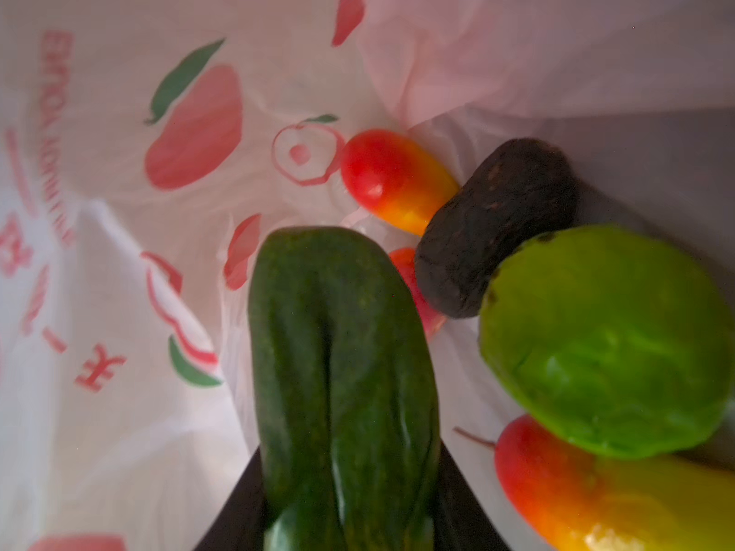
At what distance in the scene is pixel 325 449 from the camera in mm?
66

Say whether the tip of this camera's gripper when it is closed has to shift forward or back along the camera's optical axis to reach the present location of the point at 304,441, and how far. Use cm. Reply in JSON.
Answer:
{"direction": "back", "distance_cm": 3.1}

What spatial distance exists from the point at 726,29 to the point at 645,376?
0.325ft

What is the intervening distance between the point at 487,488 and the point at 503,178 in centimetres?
19.3

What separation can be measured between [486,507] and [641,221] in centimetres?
11.3

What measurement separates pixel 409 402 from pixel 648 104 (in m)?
0.129

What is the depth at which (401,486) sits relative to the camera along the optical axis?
0.212 feet

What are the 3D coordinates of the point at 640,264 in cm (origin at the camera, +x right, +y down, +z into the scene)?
(7.6, -0.3, 8.8)

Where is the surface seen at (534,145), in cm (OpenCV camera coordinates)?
(6.6, -4.9, 12.3)

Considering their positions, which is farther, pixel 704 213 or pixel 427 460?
pixel 704 213

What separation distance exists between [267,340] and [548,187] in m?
0.111

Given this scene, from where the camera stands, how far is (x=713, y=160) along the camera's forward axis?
0.099 metres

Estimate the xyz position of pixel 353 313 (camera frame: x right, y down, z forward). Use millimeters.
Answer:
(-3, 8, 71)

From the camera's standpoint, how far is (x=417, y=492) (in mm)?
66

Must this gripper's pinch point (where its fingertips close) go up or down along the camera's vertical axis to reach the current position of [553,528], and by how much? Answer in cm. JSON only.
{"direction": "down", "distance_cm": 4.1}

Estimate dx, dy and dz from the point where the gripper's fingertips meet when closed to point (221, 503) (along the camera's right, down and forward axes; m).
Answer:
(-0.145, 0.168, 0.219)

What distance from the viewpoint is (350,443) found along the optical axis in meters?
0.065

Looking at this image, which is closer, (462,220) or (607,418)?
(607,418)

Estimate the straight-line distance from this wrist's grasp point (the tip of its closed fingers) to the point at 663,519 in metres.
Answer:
0.094

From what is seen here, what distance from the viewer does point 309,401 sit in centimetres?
6.7

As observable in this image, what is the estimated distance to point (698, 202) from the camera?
10.3cm

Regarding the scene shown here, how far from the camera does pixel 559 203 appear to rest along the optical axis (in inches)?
4.67

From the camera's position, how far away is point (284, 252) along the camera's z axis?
74 millimetres

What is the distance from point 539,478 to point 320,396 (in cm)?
10.7

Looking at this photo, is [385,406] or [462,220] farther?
[462,220]
